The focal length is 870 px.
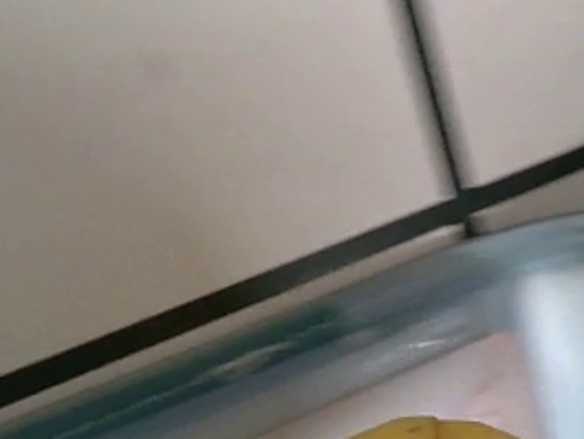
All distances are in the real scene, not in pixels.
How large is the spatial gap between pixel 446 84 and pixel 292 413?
5.1 cm

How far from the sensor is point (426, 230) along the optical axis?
0.417 ft

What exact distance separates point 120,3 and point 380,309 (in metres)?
0.06

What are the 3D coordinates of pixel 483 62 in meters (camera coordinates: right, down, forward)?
(0.028, -0.023, 0.124)

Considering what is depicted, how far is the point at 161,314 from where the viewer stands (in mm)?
120

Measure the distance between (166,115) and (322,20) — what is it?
0.02 meters

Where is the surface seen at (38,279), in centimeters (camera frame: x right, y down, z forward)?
(-3.1, 0.7, 11.5)

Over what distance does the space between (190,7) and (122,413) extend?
0.05m

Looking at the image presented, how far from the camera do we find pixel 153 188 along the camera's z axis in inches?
4.57

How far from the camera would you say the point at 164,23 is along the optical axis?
112mm

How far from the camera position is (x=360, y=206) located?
12.4cm

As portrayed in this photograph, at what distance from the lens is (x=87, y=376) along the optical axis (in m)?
0.12

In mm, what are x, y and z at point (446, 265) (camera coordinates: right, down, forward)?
(23, 7, 129)

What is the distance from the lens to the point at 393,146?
4.85 inches

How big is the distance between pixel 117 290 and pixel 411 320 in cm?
4.1

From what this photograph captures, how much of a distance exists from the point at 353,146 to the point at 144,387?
0.04 meters

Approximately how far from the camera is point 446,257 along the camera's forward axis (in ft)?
0.42

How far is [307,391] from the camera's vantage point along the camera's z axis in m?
0.12
